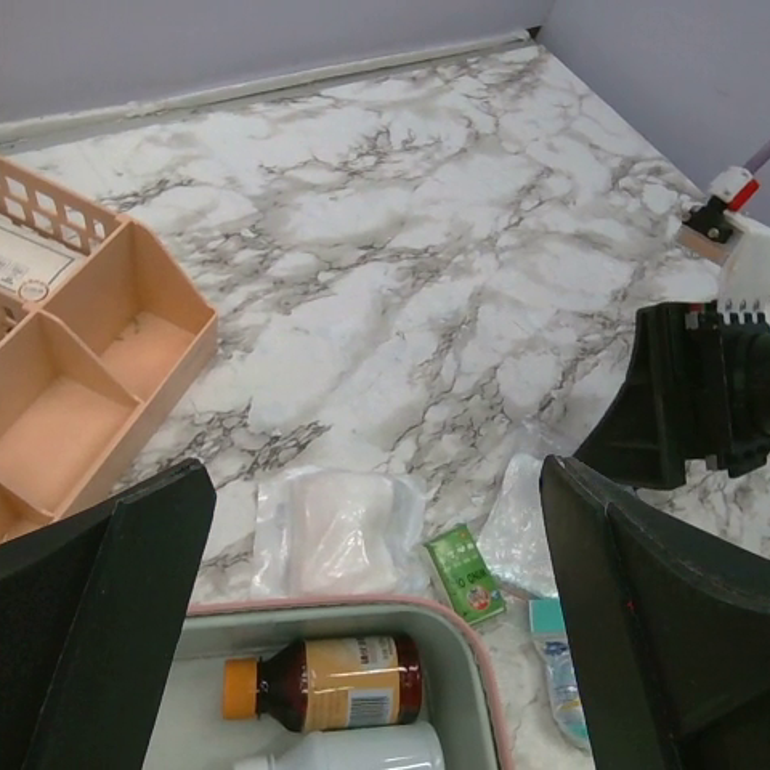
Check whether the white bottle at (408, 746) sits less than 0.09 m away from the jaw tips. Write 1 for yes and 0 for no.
0

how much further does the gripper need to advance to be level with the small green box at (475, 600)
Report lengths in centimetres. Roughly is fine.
Roughly 7 cm ahead of the tips.

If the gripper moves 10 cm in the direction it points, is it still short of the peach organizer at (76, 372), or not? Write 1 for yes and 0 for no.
1

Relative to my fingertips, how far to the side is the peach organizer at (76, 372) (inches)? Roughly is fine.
Probably 7 in to the left.

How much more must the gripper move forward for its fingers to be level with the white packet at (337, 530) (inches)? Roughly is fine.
I'd say 4 in.

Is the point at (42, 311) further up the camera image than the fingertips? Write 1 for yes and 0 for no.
1.

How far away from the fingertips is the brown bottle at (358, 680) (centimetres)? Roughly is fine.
approx 21 cm

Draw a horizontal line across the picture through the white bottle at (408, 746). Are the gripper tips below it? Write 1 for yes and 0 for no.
0.

